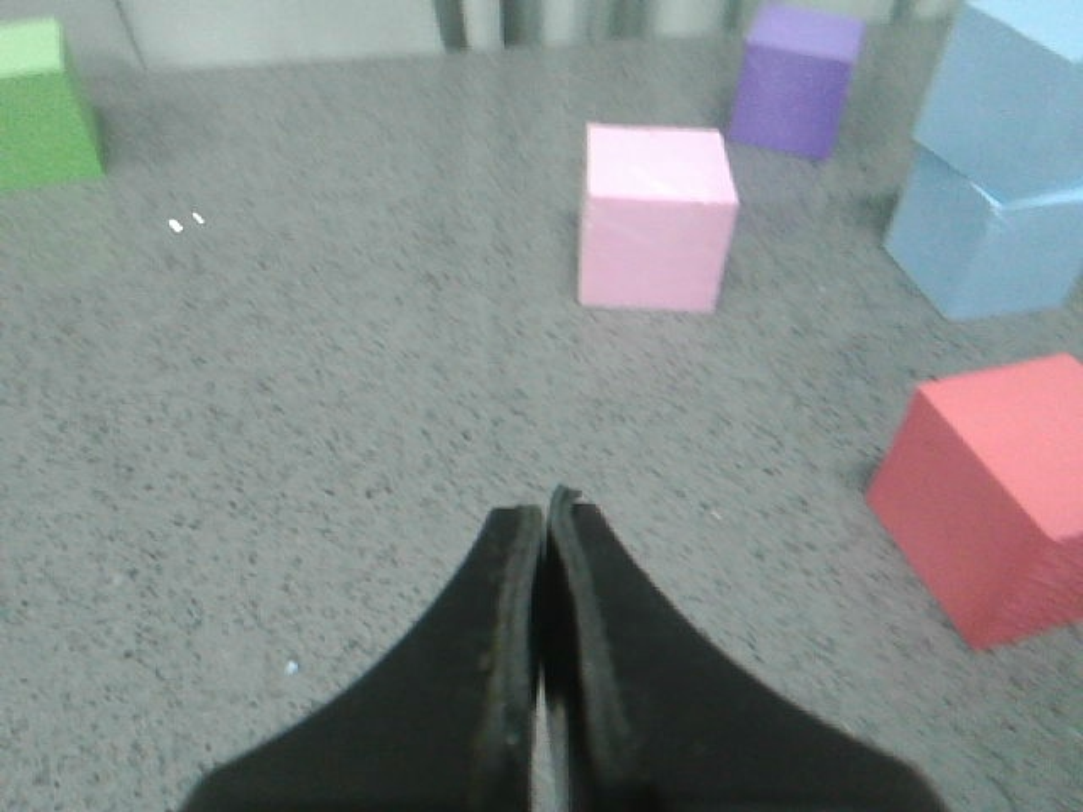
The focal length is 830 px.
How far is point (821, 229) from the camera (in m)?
0.437
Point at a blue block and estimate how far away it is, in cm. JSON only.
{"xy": [1002, 117], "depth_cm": 33.9}
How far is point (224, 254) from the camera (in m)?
0.405
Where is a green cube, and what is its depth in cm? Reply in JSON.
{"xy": [51, 144], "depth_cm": 42.9}
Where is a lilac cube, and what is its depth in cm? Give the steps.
Pixel: (802, 51)
Opposite edges: (743, 67), (847, 91)
Span in the image = √((847 - 743)² + (91 - 67)²) = 107 px
Actual span ≈ 5.8 cm
Distance from the camera = focal length · actual span / span in the image = 830 · 5.8 / 107 = 45.0 cm
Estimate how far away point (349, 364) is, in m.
0.352
